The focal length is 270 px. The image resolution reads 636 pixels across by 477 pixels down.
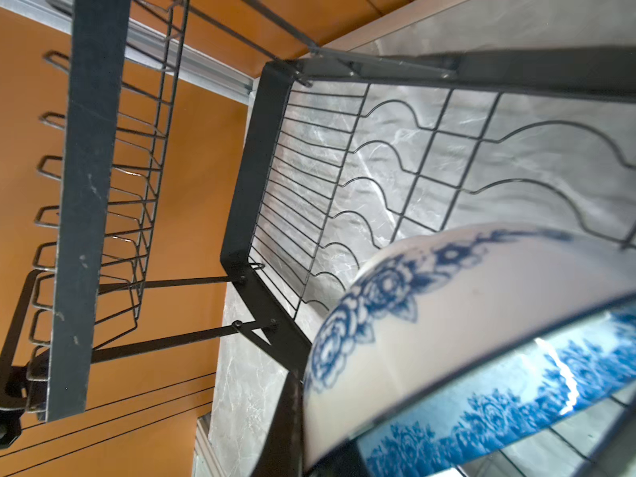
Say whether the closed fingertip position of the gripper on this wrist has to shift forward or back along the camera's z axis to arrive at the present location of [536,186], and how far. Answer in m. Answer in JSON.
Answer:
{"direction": "forward", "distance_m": 0.088}

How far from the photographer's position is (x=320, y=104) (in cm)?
35.4

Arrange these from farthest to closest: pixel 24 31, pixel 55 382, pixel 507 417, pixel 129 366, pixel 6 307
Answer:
pixel 129 366, pixel 6 307, pixel 24 31, pixel 55 382, pixel 507 417

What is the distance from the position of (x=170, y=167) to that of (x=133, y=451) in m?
0.587

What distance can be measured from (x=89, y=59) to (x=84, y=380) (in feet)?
0.535

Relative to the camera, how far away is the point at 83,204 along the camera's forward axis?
0.407 feet

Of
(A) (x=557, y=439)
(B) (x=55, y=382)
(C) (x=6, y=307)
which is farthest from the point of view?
(C) (x=6, y=307)

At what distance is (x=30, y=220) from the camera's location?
39.9cm

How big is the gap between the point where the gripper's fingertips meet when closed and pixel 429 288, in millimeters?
58

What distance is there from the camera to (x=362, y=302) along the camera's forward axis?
0.233 feet

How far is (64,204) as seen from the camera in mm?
120

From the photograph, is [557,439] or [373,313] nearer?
[373,313]

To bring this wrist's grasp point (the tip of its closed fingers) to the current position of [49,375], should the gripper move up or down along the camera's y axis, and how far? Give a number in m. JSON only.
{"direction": "down", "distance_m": 0.023}

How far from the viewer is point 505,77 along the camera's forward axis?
0.169 metres

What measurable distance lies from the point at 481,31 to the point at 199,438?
0.839m

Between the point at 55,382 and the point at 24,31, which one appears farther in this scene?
the point at 24,31

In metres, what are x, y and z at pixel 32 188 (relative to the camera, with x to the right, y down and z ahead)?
(-0.437, -0.072, 0.394)

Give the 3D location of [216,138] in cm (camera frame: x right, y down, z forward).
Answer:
(-21.6, -20.0, 55.9)

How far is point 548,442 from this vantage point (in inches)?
7.29

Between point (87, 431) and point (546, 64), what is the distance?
2.677ft

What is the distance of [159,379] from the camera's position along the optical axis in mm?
587

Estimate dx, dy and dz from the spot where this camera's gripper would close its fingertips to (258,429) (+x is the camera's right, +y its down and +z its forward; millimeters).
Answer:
(-96, 248, 353)

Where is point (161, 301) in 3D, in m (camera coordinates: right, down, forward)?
(-0.333, 0.124, 0.562)

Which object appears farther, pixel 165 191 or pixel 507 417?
pixel 165 191

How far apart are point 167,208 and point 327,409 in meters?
0.566

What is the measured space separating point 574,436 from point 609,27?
238 mm

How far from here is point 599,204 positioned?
0.163m
